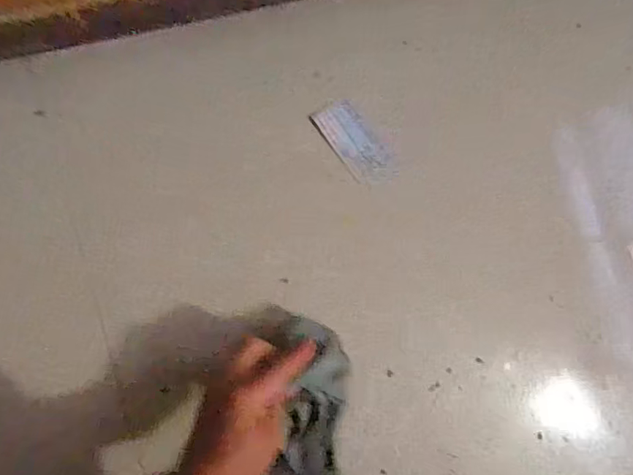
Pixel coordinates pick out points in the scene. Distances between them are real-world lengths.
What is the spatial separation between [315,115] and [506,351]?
34.2 centimetres

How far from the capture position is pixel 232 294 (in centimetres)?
55.9

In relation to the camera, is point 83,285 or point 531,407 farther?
point 531,407

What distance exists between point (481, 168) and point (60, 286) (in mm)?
484

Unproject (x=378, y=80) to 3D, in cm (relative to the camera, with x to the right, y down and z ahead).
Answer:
(7.1, -17.9, 59.0)

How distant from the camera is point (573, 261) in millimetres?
614

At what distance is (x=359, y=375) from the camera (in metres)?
0.563

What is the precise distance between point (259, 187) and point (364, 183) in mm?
116

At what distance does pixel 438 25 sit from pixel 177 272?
407mm

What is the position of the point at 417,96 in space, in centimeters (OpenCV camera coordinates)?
(11.8, -16.5, 60.4)

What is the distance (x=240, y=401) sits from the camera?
44.8 centimetres

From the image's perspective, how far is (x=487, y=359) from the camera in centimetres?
58.5

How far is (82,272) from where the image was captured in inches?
20.76

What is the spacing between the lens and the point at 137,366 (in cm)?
53.0

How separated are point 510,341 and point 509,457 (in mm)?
130

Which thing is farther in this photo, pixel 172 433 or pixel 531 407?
pixel 531 407

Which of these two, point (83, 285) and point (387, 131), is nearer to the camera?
point (83, 285)

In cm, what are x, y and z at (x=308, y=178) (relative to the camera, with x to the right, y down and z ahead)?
(-0.9, -6.5, 56.8)

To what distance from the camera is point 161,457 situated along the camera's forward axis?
515 millimetres

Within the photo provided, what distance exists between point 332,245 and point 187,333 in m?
0.183

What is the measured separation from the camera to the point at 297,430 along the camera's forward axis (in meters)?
0.498
